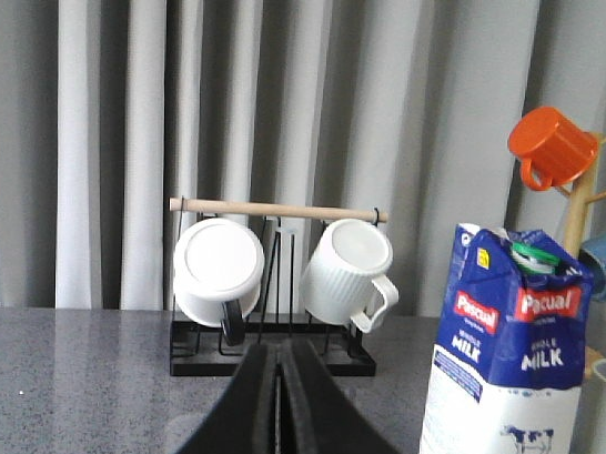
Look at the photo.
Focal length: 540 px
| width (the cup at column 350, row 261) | 0.099 m |
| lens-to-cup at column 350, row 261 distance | 0.539 m |
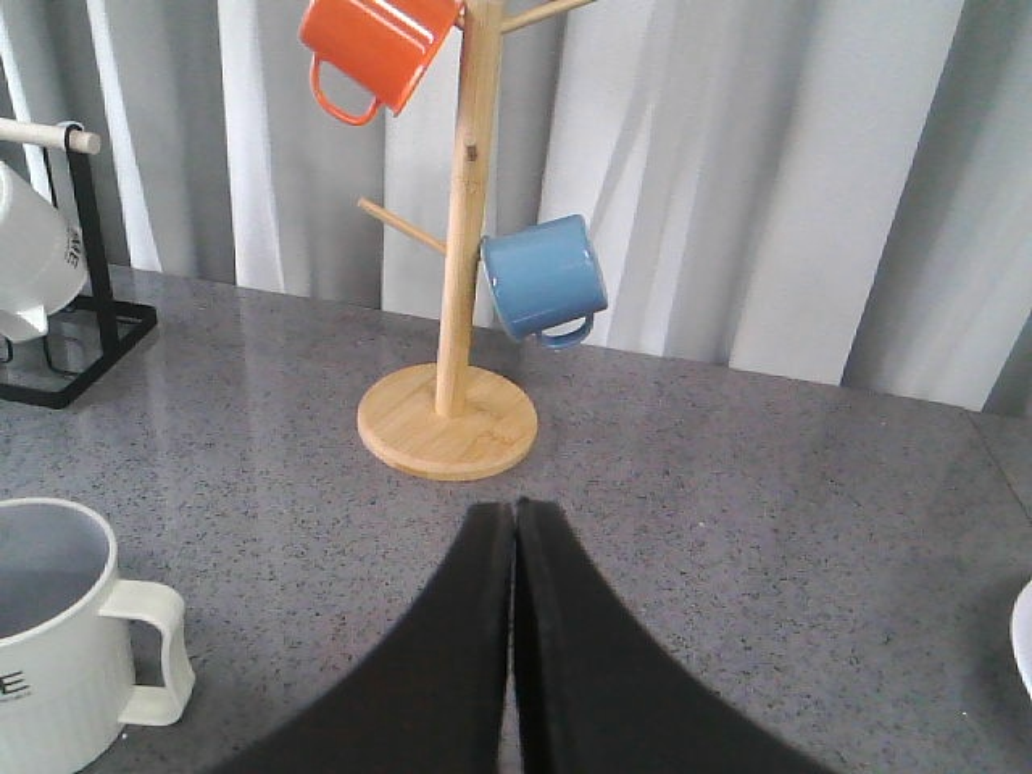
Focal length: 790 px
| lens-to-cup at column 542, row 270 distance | 0.491 m |
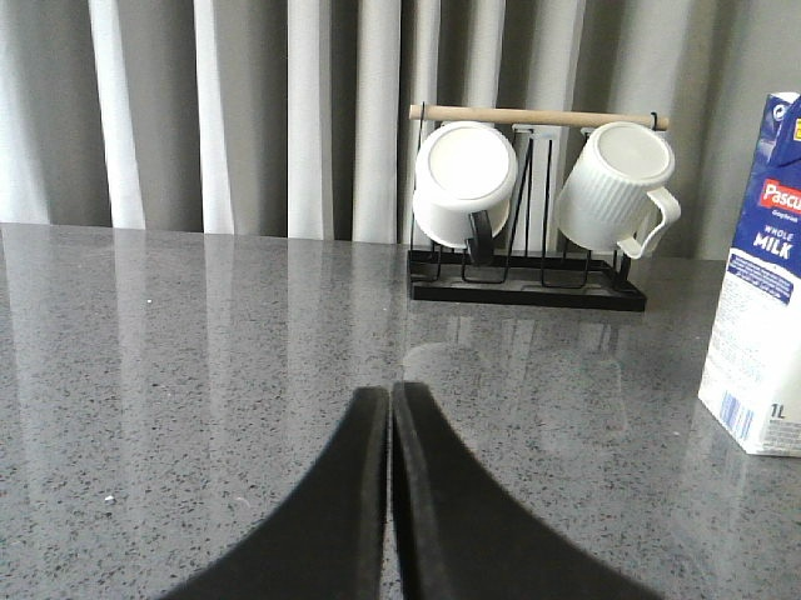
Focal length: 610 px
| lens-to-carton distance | 0.363 m |
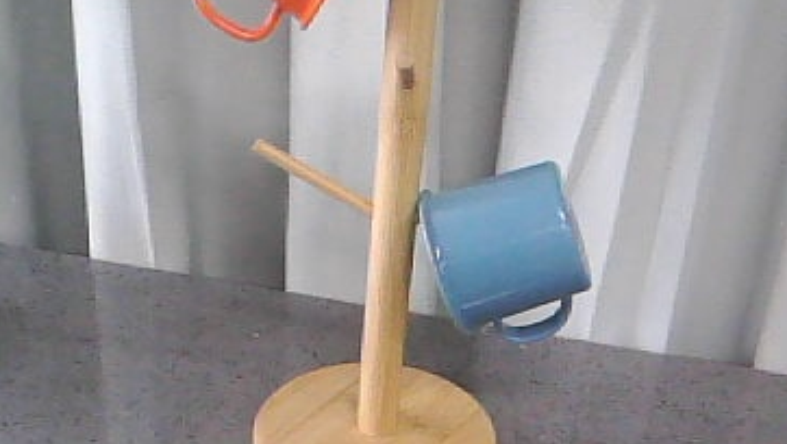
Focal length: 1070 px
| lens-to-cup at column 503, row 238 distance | 0.491 m |
